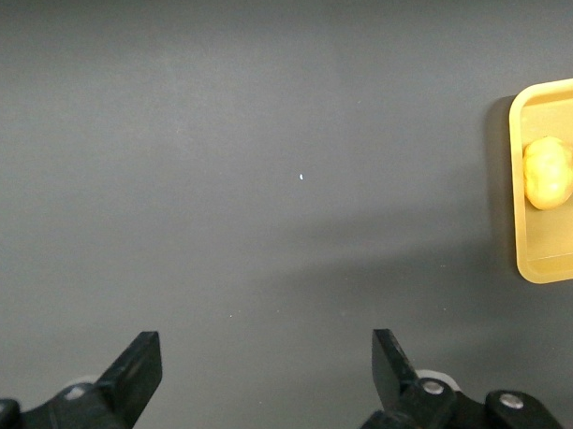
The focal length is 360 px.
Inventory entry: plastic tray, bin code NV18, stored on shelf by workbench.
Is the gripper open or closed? It is open.
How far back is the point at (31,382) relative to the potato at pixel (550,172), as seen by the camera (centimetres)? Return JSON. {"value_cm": 8.1}
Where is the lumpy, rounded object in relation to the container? The lumpy, rounded object is inside the yellow container.
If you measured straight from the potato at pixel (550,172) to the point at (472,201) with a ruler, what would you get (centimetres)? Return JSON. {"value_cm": 9.3}
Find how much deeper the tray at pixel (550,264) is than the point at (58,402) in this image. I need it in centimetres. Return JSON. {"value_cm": 39.5}
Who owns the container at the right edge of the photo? Can't tell from the photo.
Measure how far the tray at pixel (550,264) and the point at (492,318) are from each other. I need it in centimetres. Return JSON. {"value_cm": 10.7}
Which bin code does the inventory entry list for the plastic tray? NV18
